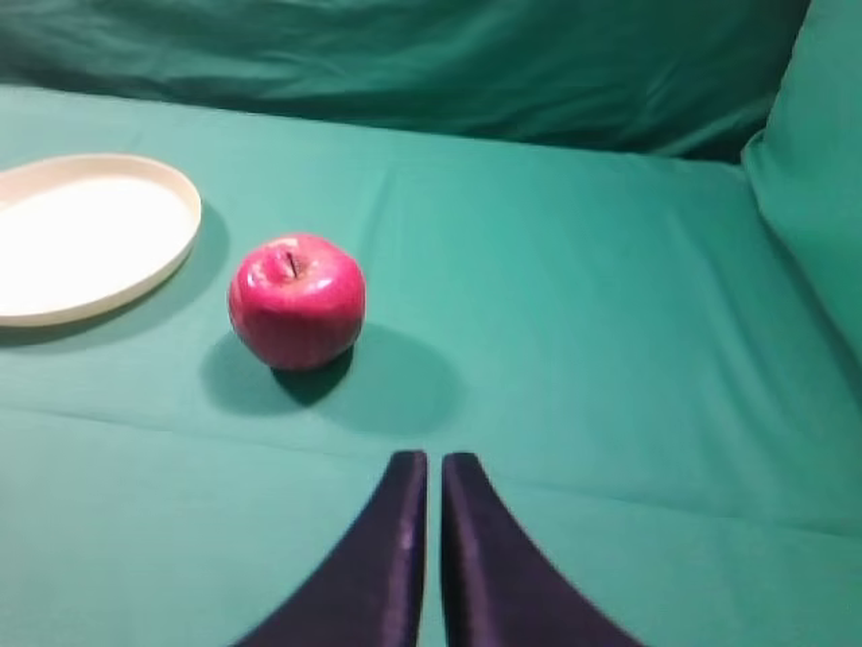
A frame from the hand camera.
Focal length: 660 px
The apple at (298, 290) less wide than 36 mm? No.
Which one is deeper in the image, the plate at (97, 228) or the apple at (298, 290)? The plate.
